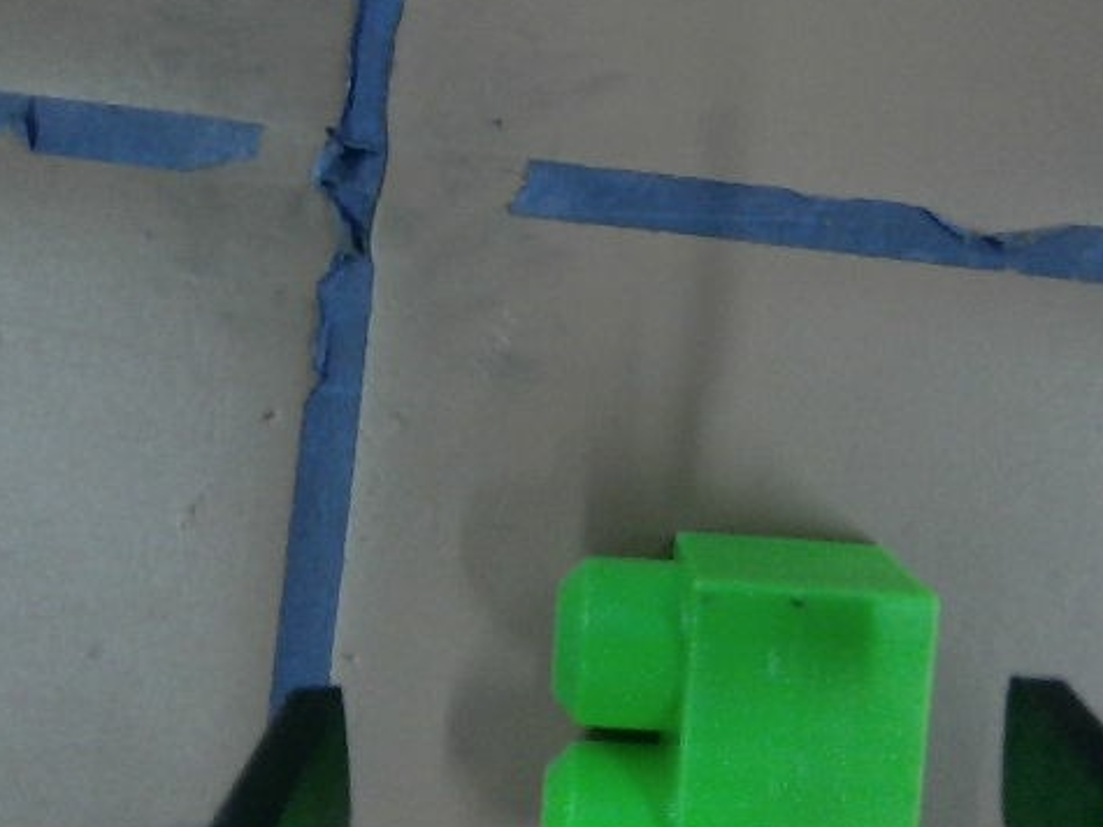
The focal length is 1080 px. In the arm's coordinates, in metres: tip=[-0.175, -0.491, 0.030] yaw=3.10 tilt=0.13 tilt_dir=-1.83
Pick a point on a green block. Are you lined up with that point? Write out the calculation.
Green block: pixel (772, 714)
Where the gripper would land: (667, 701)
Gap right in the image ≈ 0.015 m
Gap up in the image ≈ -0.002 m
Image right, in the arm's axes = (cos(yaw), sin(yaw)) = (cos(3.10), sin(3.10)) = (-0.999, 0.042)
Image up, in the arm's axes = (-sin(yaw), cos(yaw)) = (-0.042, -0.999)
Move = gap right · image right + gap up · image up = 0.015 · (-0.999, 0.042) + (-0.002) · (-0.042, -0.999) = (-0.015, 0.003) m
Goal = tip + move = (-0.175, -0.491) + (-0.015, 0.003) = (-0.190, -0.488) m
Distance to move = √((-0.015)² + 0.003²) = 0.015 m
Lined up (within 0.02 m)? 0.015 < 0.02, so yes
